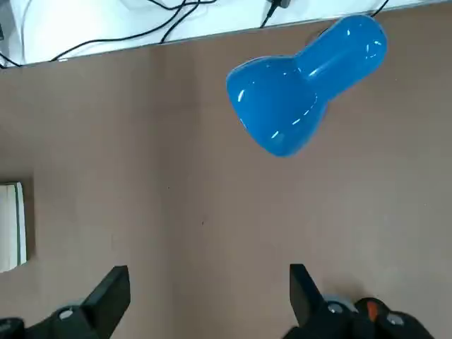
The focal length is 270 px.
the blue lamp at pixel (280, 94) above/below tool axis (wrist cam) = Up by 11.1 centimeters.
end effector to the blue lamp at pixel (280, 94) axial = 10.0 centimeters.
the blue lamp at pixel (280, 94) L-R distance from jaws = Right by 5.5 centimeters.
